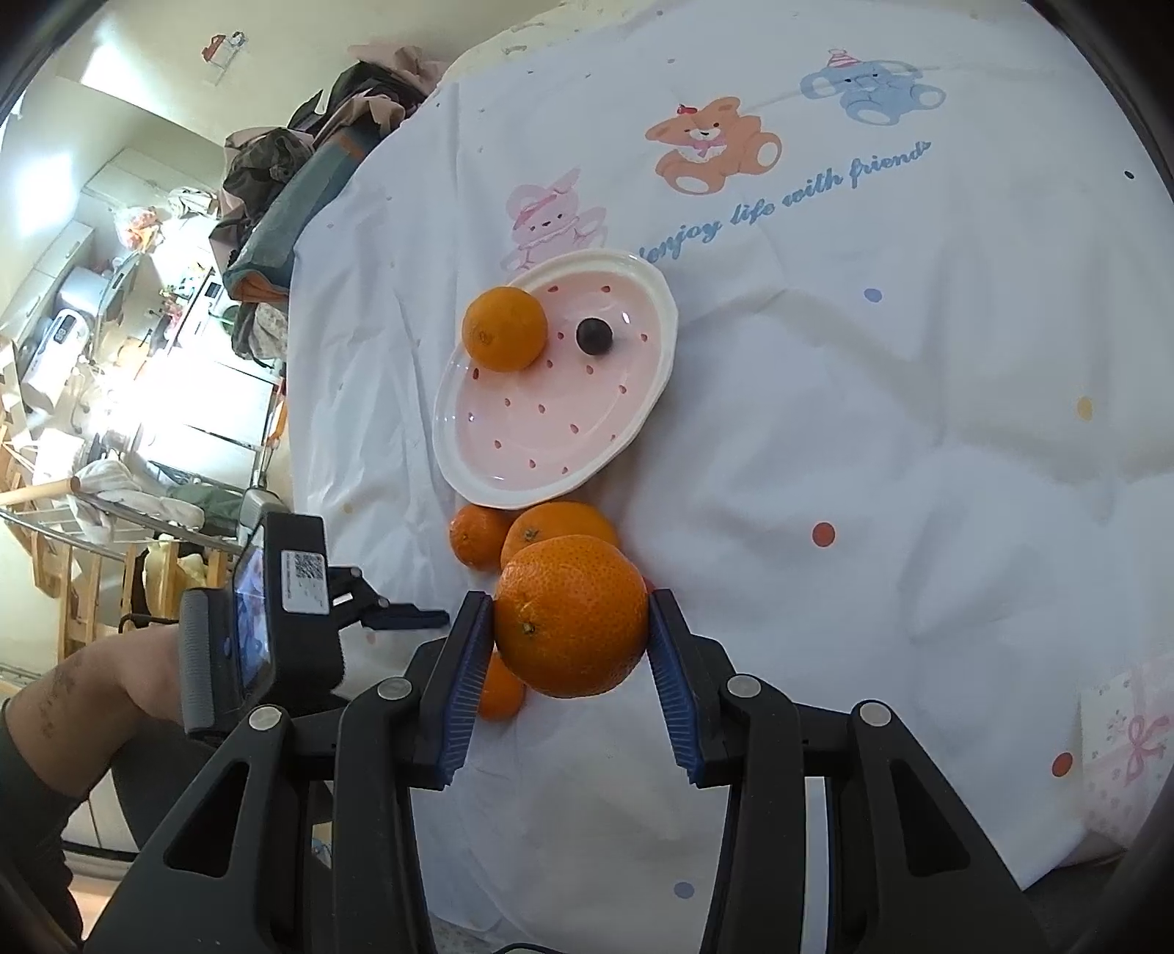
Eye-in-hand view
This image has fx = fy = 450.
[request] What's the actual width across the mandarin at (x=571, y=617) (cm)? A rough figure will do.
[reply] 4 centimetres
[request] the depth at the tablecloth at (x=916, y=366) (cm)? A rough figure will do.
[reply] 16 centimetres
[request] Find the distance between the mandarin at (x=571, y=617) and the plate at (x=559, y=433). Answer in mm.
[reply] 207 millimetres
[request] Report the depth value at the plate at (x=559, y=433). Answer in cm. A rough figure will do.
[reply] 29 centimetres
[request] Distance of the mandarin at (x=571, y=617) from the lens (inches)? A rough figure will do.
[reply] 4 inches
